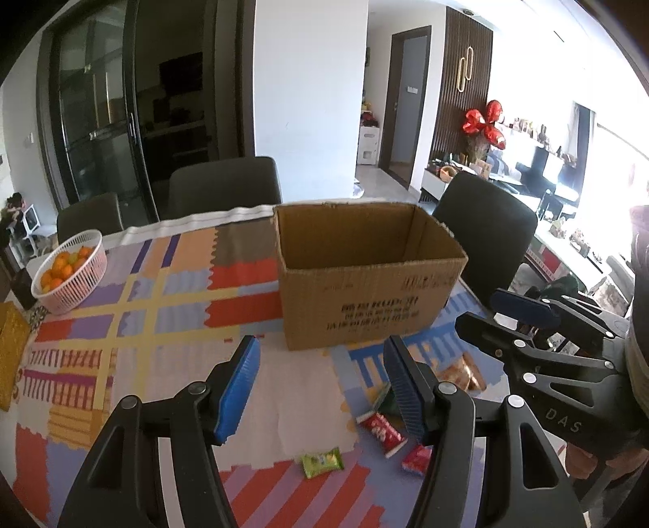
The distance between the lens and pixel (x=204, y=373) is 300 millimetres.
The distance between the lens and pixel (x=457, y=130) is 2001 millimetres.
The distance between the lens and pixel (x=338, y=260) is 423 millimetres.
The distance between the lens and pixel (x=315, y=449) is 238 millimetres.
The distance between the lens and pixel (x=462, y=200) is 744 millimetres.
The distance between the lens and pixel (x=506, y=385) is 286 millimetres.
